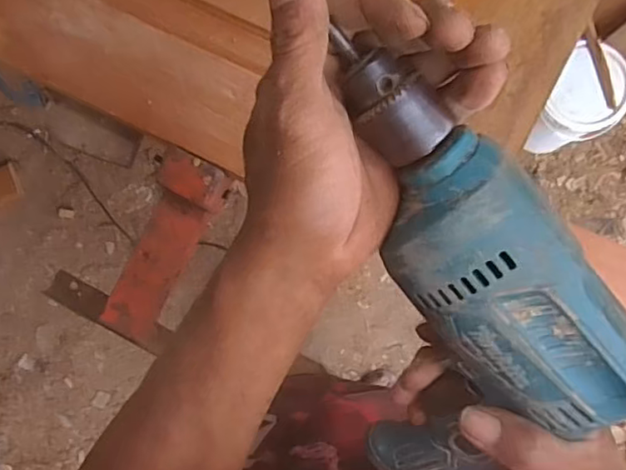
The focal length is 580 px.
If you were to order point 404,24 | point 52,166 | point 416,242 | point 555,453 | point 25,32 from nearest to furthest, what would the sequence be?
point 404,24 → point 416,242 → point 555,453 → point 25,32 → point 52,166

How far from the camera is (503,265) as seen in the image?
0.258 m

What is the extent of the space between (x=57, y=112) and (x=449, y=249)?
18.81 inches

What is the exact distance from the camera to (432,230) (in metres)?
0.256

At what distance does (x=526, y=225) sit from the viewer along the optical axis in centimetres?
25.6

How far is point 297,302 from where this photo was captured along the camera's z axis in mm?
274

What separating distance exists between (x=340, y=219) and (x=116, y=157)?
408mm

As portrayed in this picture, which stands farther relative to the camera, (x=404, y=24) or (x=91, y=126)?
(x=91, y=126)

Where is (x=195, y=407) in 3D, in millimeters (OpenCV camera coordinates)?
(-60, 87, 280)

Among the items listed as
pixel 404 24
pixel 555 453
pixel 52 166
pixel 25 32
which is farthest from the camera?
pixel 52 166

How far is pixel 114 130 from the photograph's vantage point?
23.11 inches

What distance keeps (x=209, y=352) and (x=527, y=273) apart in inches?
5.79

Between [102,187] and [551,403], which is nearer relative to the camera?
[551,403]

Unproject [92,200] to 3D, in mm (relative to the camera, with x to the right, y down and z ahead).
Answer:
(-522, -81, 1295)

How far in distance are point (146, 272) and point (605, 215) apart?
1.200m

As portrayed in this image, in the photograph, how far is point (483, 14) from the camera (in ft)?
1.861

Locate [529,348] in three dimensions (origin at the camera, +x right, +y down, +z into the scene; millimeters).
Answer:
(93, 51, 273)

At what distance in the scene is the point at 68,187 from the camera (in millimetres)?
1292

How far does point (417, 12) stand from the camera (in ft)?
0.749

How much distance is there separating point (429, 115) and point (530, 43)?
362mm

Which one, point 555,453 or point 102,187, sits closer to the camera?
point 555,453

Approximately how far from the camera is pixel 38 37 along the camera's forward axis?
54.7 centimetres
